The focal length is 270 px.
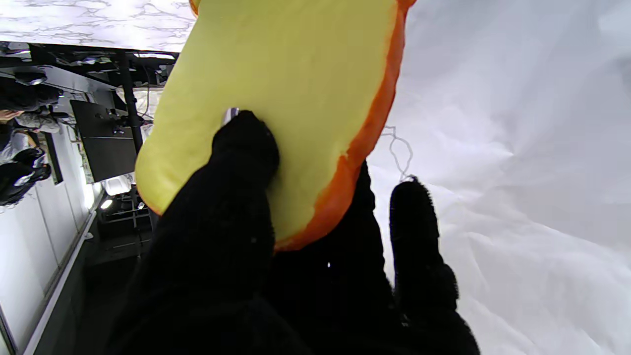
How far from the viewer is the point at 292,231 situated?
9.0 cm

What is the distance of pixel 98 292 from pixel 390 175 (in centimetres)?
559.4

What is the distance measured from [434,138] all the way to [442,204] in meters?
0.183

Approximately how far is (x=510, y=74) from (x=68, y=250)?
5.875 meters

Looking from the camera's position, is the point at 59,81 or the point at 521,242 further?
the point at 59,81

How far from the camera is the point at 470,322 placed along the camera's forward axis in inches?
24.94

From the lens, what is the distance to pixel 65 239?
4166mm

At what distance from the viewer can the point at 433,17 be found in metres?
0.663

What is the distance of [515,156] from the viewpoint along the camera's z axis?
621mm

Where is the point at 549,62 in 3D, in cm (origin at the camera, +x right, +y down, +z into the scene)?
(47.3, -23.2, 56.0)

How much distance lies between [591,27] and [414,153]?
1.320 ft

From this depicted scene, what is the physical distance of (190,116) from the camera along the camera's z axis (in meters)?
0.115

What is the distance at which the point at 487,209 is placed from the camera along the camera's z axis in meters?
0.660

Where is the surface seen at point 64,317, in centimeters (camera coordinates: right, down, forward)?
(-351.7, 194.7, 357.8)

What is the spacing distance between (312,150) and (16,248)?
4.588 meters

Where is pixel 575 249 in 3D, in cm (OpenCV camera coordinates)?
(47.9, 13.3, 49.7)

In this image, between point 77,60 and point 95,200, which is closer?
point 77,60

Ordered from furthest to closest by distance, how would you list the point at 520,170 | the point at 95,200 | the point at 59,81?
the point at 95,200 → the point at 59,81 → the point at 520,170

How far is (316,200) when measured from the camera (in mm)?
89

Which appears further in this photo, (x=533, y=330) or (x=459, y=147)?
(x=459, y=147)

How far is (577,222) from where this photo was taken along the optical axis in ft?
1.650

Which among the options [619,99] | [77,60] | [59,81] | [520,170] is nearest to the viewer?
[619,99]

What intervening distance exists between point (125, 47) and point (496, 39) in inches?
35.76
